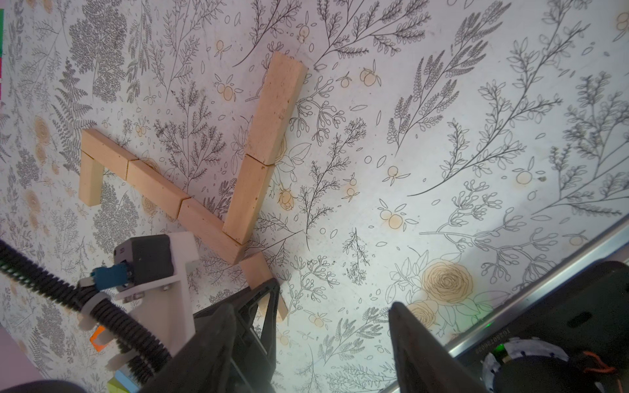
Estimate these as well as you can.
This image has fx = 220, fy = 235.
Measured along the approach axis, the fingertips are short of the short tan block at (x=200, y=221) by 0.15 m.
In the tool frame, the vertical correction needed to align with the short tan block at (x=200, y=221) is 0.06 m down.
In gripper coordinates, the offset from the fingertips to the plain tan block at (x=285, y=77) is 0.02 m to the left, 0.09 m up and 0.15 m forward.
